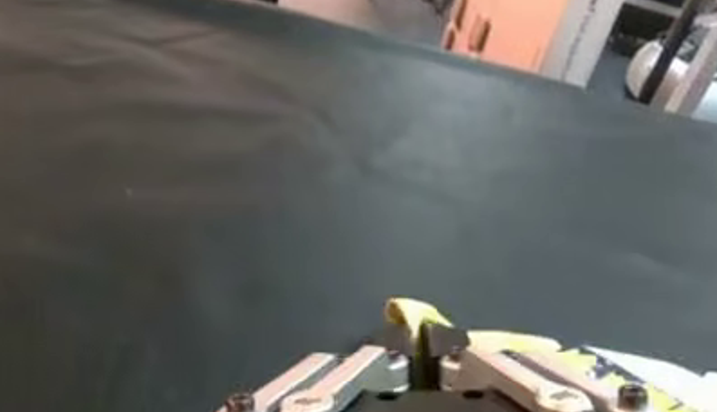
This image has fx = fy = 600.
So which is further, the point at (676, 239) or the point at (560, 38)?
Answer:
The point at (560, 38).
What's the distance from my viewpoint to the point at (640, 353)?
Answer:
~26.6 cm.
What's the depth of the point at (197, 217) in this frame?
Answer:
~27.2 cm.
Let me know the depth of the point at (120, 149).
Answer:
~29.7 cm.
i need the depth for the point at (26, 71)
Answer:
~33.1 cm.
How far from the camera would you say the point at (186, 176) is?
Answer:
~29.3 cm.
